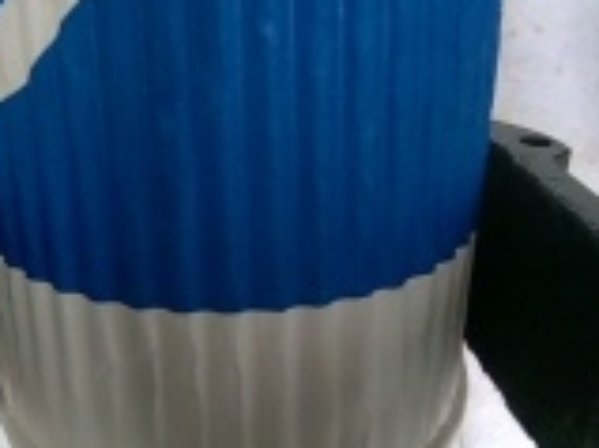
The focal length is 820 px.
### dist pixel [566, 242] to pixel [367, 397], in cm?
about 2.2 centimeters

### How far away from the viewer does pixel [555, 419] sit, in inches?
about 3.2 inches

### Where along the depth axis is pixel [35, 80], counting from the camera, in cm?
about 6.0 centimeters

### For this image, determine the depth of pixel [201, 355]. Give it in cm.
about 6.6 centimeters

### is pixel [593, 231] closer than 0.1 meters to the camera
yes

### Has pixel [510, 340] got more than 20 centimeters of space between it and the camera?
no

